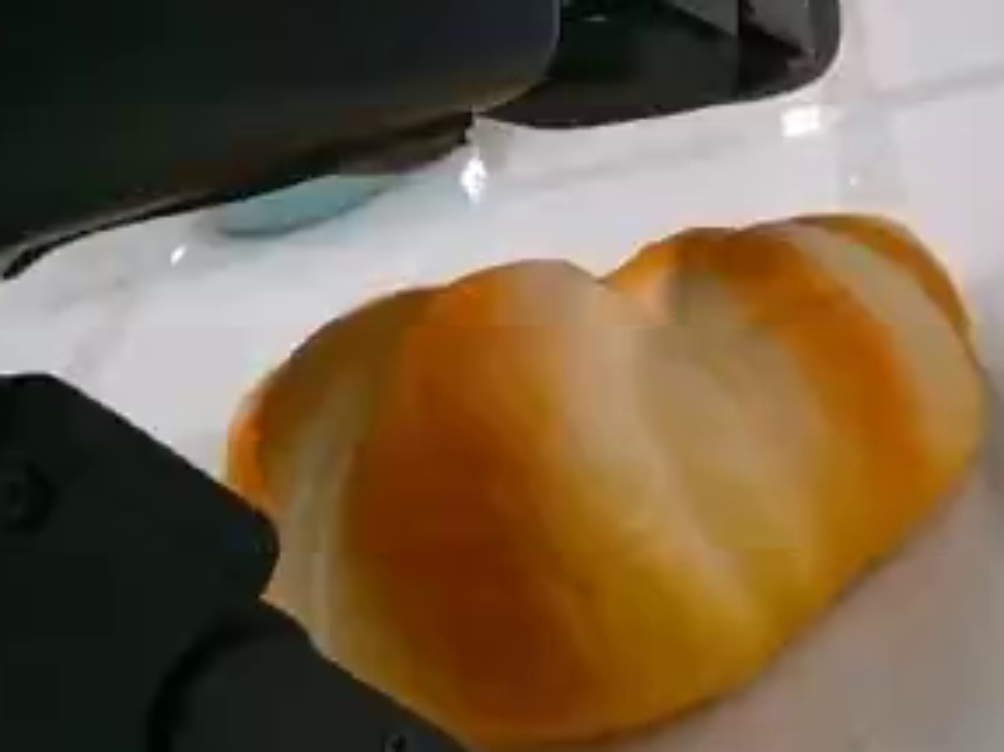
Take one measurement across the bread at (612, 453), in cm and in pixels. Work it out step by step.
Real size ≈ 5.1 cm
Endpoints: (562, 264), (681, 710)
Apparent size = √((681 − 562)² + (710 − 264)²) = 462 px
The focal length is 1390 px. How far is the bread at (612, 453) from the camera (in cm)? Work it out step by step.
Depth = focal length × real size / apparent size = 1390 × 5.1 / 462 = 15.3 cm
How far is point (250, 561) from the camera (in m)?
0.101
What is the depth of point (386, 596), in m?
0.146
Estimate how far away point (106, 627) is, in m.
0.092
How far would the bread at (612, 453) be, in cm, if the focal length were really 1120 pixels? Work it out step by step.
Depth = focal length × real size / apparent size = 1120 × 5.1 / 462 = 12.4 cm
